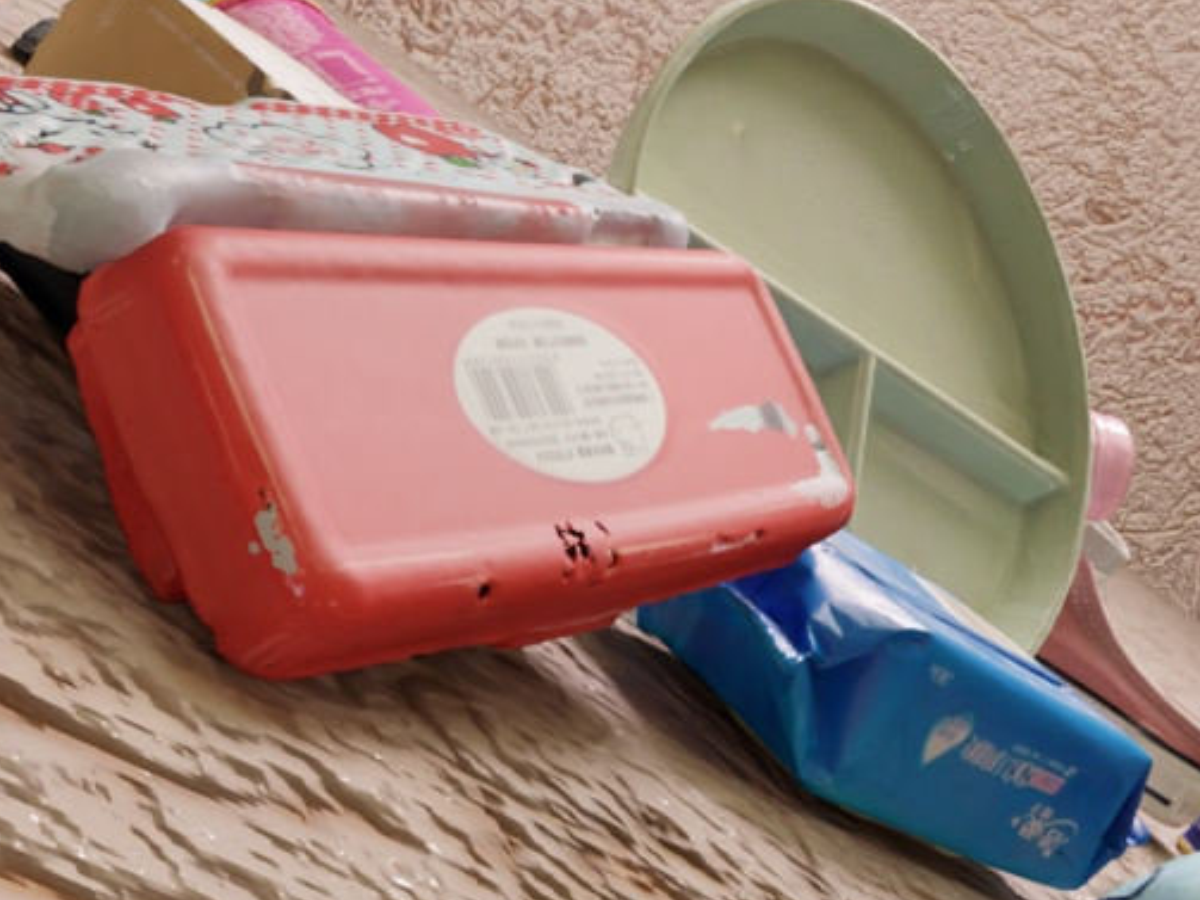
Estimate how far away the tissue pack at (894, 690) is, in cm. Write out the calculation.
Edge pixels: (705, 589), (1093, 879)
Real span ≈ 12.4 cm
Span in the image = sqrt((1093 - 705)^2 + (879 - 589)^2) = 484 px
Focal length ≈ 2190 px
Distance = focal length * real span / span in the image = 2190 * 12.4 / 484 = 56.1 cm
